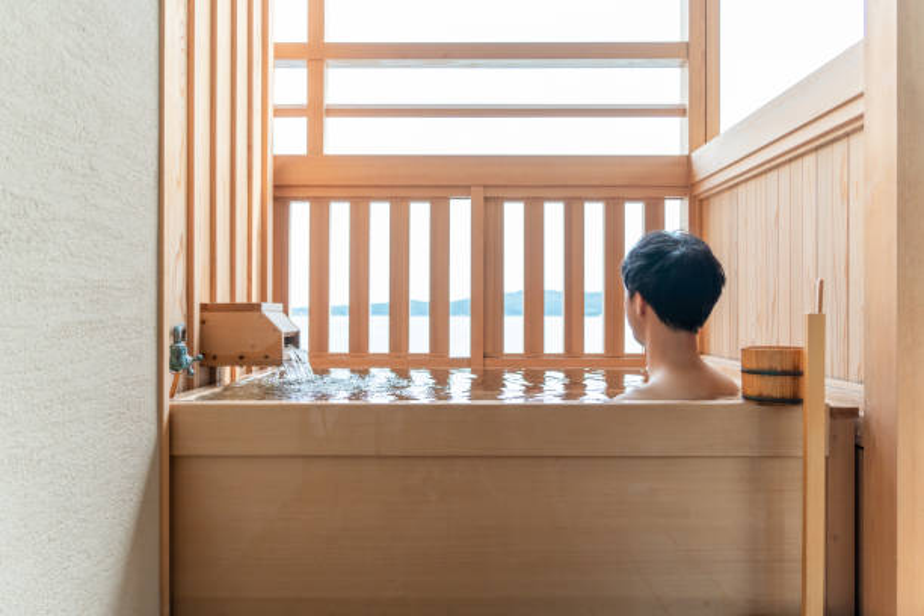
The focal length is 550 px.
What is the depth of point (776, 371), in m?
1.400
